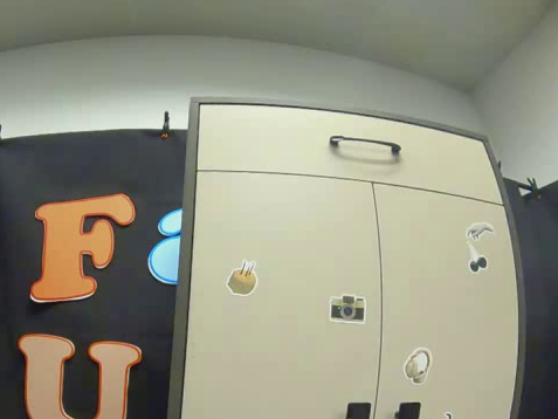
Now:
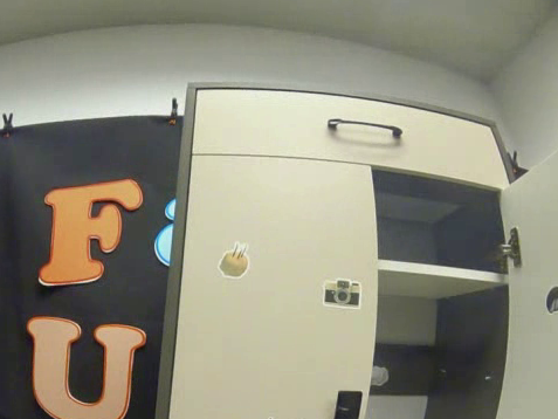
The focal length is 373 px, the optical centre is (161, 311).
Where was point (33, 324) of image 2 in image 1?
[25, 342]
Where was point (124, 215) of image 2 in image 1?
[117, 231]
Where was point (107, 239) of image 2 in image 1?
[99, 255]
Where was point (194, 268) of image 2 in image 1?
[202, 286]
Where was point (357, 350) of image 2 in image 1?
[363, 364]
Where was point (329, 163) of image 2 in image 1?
[332, 180]
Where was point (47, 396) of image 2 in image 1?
[40, 414]
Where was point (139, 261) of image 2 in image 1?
[133, 277]
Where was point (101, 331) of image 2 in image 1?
[95, 348]
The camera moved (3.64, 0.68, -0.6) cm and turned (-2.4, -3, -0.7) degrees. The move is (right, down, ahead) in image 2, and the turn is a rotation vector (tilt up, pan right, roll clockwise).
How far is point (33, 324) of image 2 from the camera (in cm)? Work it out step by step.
Match in image 1: (25, 342)
Lens distortion: too large to triangulate
Depth ≈ 103.1 cm
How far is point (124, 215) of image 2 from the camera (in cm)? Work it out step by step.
Match in image 1: (117, 231)
Lens distortion: too large to triangulate
Depth ≈ 101.0 cm
